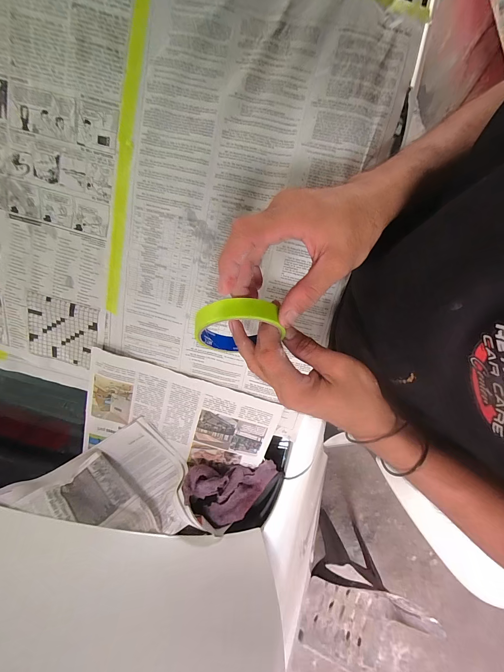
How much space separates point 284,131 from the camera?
1.081ft

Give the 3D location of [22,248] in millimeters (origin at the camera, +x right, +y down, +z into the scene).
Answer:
(-323, -124, 386)

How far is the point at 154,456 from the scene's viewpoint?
48.3cm

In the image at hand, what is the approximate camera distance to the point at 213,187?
0.351m

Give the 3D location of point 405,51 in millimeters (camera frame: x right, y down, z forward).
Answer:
(170, -314, 303)

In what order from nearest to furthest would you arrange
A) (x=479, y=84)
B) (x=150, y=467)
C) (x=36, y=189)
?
1. (x=36, y=189)
2. (x=150, y=467)
3. (x=479, y=84)

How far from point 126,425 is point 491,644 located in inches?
91.66

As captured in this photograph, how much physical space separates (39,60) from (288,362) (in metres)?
0.453

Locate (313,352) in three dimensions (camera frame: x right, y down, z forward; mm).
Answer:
(59, 16, 266)

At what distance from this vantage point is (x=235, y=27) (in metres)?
0.307

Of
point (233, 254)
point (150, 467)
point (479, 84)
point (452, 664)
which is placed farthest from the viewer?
point (479, 84)

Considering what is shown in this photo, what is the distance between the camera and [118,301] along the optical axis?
15.86 inches

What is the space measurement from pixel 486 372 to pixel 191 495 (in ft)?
1.416

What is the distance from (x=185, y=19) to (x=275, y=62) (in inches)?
4.33

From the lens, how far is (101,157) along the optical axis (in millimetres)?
347

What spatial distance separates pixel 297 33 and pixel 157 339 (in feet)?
1.329

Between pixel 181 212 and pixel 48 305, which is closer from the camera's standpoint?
pixel 181 212

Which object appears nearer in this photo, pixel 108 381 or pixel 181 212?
pixel 181 212

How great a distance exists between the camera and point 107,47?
31.5 centimetres

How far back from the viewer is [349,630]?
1199 millimetres

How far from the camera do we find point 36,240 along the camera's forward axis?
0.383 m

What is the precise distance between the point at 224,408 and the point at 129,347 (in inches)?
6.94
